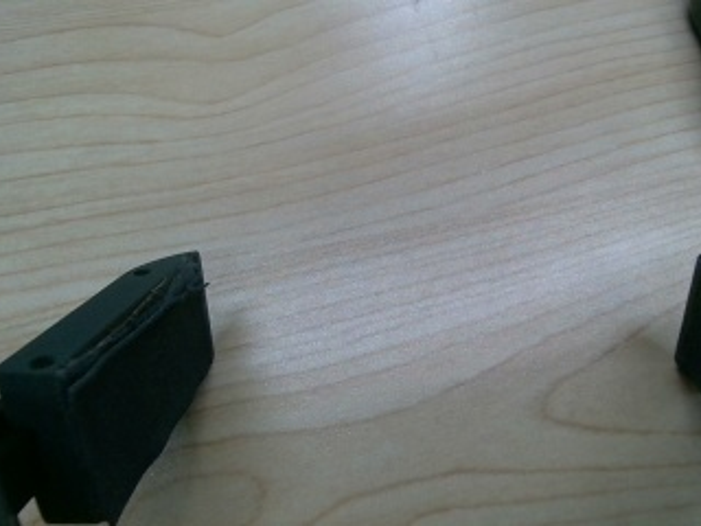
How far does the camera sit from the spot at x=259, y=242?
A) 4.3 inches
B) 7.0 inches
A) 4.3 inches
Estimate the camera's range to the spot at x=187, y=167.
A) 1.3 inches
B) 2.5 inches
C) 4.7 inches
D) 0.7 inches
C) 4.7 inches
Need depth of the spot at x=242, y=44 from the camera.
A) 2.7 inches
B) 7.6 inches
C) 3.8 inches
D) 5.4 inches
D) 5.4 inches
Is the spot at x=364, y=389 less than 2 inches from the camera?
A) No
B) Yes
A) No
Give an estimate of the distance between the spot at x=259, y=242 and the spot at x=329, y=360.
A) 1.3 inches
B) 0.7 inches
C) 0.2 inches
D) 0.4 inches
A) 1.3 inches
